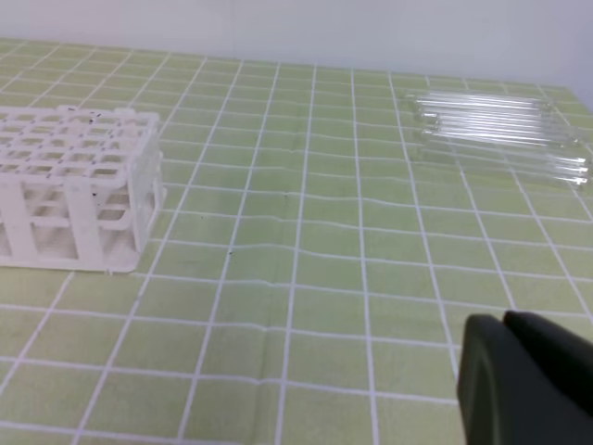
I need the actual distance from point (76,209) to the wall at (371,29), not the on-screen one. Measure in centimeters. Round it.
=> 50 centimeters
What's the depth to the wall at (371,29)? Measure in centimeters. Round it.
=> 71 centimeters
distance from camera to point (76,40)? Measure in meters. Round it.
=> 0.73 meters
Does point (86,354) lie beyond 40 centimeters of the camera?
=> no
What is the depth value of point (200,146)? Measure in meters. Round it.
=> 0.52 meters
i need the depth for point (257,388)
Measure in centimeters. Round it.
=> 29 centimeters
